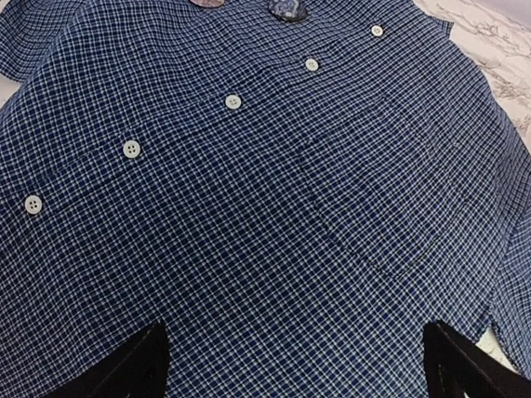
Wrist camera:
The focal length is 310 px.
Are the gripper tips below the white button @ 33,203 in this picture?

Yes.

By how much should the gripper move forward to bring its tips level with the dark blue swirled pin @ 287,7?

~291mm.

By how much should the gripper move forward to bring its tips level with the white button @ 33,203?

~78mm.

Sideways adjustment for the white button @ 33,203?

Left by 177mm.

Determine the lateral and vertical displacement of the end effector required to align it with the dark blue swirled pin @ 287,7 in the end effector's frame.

Left by 7mm / up by 130mm.

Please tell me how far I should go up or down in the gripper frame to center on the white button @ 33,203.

Up by 6mm.

